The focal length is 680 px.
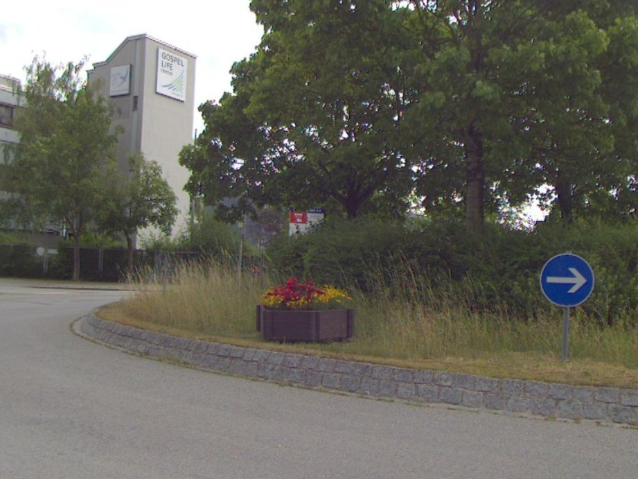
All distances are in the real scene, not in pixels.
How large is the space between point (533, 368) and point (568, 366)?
0.77m

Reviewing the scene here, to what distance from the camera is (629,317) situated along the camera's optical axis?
9.99m

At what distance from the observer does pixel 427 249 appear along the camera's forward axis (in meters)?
11.1

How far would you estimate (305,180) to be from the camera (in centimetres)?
1746

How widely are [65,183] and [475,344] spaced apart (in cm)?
2913

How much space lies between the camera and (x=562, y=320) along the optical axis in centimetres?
960

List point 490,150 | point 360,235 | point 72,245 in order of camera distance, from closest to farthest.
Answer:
point 490,150 → point 360,235 → point 72,245

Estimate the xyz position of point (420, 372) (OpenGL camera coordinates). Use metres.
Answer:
(1.04, -1.31, -7.05)

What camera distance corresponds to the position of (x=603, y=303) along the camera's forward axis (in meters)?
10.2

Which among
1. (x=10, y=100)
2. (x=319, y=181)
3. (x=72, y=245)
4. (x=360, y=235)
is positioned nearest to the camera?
(x=360, y=235)

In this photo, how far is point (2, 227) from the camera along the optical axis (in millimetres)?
42048

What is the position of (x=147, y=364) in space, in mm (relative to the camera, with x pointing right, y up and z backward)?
(-2037, -1423, -7923)

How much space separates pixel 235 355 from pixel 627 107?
244 inches

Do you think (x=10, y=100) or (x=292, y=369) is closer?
(x=292, y=369)

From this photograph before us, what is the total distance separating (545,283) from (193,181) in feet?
42.3

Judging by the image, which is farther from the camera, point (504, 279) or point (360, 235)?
point (360, 235)

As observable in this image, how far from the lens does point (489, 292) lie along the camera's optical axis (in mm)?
10485

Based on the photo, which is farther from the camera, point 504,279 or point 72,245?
point 72,245

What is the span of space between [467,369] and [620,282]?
4.32m

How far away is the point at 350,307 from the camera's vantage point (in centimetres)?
1053

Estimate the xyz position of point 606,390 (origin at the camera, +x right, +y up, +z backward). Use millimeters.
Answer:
(2683, -1367, -6543)

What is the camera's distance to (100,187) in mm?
32414

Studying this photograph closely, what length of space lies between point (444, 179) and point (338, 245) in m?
8.62
